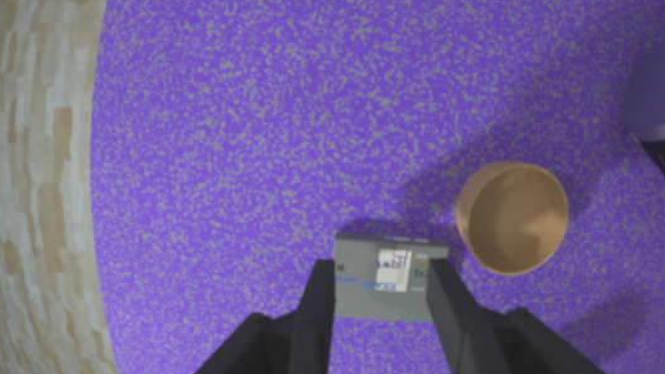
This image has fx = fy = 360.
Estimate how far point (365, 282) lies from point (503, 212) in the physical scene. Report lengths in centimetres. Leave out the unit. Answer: 7.7
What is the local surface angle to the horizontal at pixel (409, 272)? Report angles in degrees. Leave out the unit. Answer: 0
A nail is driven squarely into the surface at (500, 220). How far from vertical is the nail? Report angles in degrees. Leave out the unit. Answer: 0
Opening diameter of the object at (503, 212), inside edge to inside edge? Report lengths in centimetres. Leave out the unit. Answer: 5.1
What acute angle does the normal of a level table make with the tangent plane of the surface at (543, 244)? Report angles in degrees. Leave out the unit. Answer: 4
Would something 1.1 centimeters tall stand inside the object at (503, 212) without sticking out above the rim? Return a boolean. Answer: True
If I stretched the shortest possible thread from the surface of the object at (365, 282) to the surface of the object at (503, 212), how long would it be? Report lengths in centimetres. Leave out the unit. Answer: 0.8
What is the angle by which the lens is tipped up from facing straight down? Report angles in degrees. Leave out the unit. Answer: 12
